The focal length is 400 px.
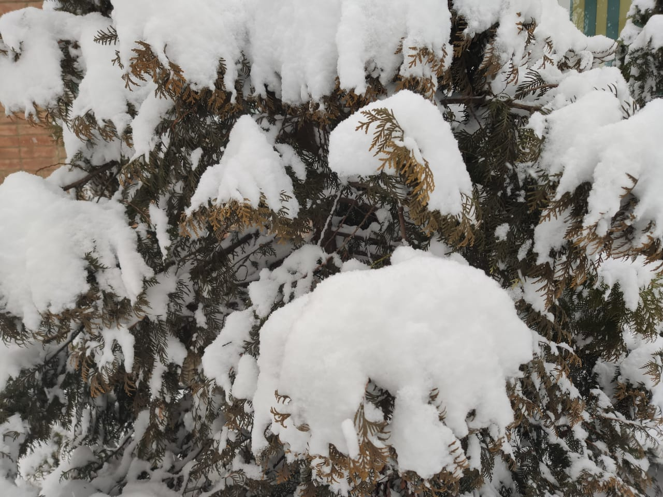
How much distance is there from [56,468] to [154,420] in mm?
1742

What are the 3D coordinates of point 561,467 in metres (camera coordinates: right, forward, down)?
(1.21, 2.12, 1.15)

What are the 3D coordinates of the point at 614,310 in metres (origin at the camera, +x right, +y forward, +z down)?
(1.24, 1.76, 0.27)

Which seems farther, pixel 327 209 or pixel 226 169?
pixel 327 209

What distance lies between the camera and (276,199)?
4.39 ft

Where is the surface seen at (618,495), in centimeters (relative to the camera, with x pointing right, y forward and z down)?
(146, 204, 125)

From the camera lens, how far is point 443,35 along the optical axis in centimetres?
128

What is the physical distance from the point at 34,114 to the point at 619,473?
11.5 feet

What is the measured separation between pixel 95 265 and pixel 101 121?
607mm

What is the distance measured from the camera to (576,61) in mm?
2156

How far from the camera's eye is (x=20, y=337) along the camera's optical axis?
162 centimetres

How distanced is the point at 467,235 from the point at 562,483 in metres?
1.66

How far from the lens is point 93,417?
8.36 ft

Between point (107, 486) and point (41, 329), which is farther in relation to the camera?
point (107, 486)

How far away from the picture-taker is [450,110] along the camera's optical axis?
1671 mm

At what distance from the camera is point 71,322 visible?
1.92m

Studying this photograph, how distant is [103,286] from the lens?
63.2 inches

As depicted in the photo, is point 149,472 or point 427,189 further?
point 149,472

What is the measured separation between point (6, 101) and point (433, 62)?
1.78m

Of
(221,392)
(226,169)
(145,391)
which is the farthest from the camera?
(145,391)

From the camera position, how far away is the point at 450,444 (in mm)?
861

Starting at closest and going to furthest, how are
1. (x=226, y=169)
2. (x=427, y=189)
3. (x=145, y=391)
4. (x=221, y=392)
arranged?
1. (x=427, y=189)
2. (x=226, y=169)
3. (x=221, y=392)
4. (x=145, y=391)

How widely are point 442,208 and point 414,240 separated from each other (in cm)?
56
